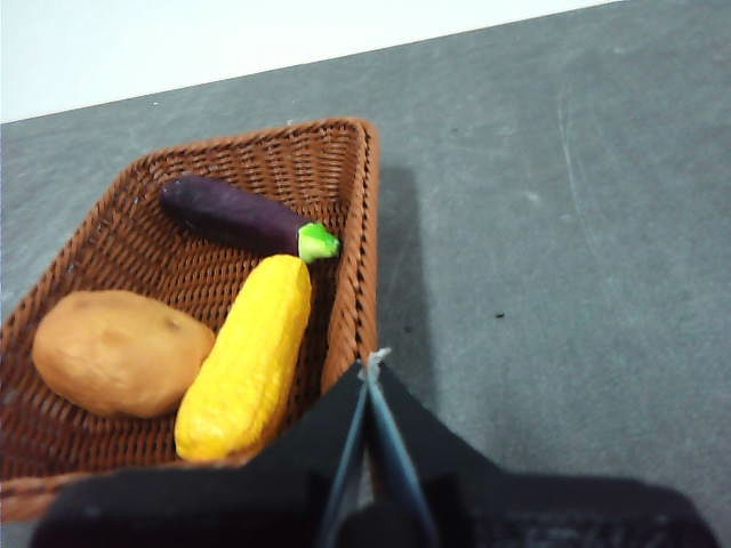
### Can the hand, opened 0.022 m, get around the dark purple eggplant? (Y/N)
N

### What depth does the camera see the yellow vegetable at in m? Number only.
0.230

### Which one is more distant from the lens: the tan potato or the dark purple eggplant?
dark purple eggplant

### Can you measure the tan potato @ (119, 352) to the dark purple eggplant @ (233, 215) in m? Number only.
0.133

